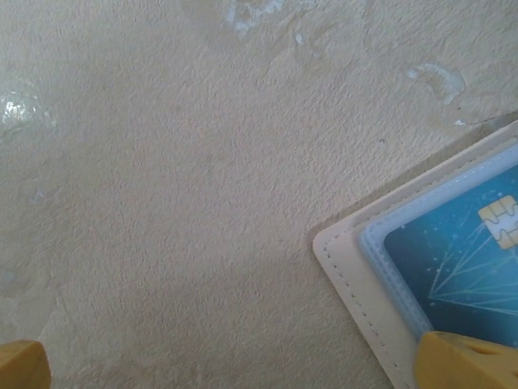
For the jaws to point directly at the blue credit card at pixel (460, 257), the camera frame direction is up.
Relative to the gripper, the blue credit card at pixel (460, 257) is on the right.
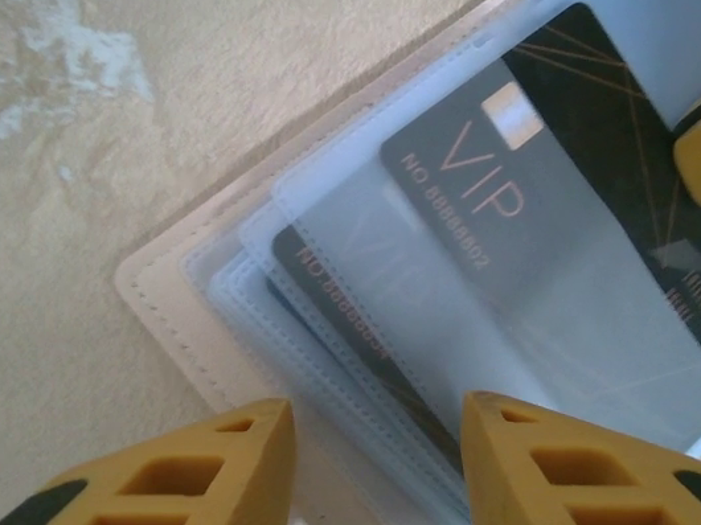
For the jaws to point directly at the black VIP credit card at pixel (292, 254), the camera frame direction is up.
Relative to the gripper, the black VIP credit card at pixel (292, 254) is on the left.
